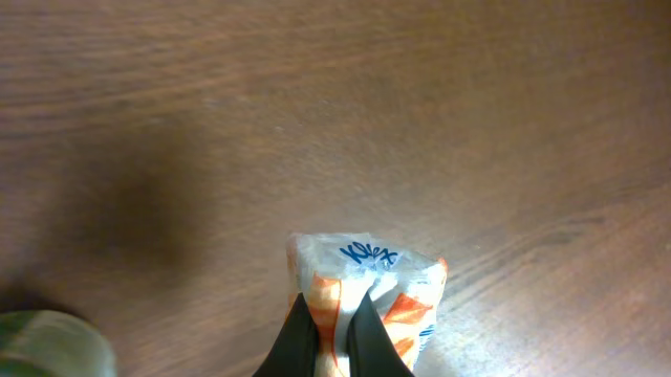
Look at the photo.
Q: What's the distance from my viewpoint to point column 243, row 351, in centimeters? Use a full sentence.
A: Seen from the camera, point column 243, row 351 lies at a depth of 18.1 cm.
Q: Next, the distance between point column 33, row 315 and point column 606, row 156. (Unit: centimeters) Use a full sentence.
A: As the crow flies, point column 33, row 315 to point column 606, row 156 is 42.6 cm.
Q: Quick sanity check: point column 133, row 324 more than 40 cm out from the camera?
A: Nope.
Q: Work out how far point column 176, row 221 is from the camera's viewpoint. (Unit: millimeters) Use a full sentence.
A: The range from the camera to point column 176, row 221 is 171 mm.
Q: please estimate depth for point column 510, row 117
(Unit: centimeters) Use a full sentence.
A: From where the picture was taken, point column 510, row 117 is about 26.7 cm away.
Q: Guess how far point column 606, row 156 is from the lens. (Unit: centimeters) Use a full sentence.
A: From the viewpoint of this photo, point column 606, row 156 is 31.7 cm away.
